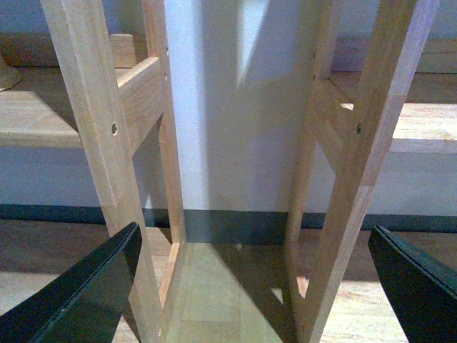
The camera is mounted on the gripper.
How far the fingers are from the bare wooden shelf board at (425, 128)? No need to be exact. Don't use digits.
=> twenty-nine centimetres
